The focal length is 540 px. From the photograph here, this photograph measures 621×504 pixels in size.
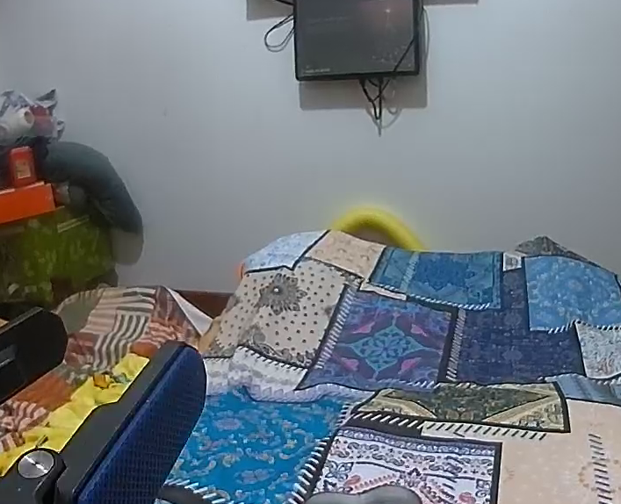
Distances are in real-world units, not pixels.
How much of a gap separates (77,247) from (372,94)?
3.850 ft

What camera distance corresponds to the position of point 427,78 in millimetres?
1606

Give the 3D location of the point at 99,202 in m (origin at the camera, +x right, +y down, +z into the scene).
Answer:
(-0.787, -0.164, 1.902)

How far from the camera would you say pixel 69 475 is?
7.7 centimetres

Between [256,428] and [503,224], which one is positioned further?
[503,224]

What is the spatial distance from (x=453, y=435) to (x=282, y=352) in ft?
1.222

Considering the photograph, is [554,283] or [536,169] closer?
[554,283]

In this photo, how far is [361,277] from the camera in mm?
1037

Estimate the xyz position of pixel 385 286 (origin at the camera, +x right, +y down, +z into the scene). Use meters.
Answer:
(0.142, 0.067, 1.034)

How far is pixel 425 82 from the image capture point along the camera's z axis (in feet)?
5.289

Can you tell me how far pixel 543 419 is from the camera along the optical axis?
55.0 cm

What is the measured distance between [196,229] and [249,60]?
2.120 feet

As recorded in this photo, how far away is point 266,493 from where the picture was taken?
1.591 ft

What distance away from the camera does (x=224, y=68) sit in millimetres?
1796

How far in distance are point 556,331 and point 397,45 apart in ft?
3.415

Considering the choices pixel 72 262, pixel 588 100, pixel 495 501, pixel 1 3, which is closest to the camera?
pixel 495 501

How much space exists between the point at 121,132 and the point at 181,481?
1749mm

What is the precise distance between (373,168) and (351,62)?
1.157 ft

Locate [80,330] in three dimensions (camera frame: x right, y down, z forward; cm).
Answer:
(-60.6, 21.1, 132.1)

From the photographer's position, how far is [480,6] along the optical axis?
4.882 ft

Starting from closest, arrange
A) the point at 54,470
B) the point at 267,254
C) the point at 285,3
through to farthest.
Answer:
the point at 54,470 → the point at 267,254 → the point at 285,3

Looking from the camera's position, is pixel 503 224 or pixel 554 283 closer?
pixel 554 283

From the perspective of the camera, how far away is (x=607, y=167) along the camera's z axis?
151.8 cm
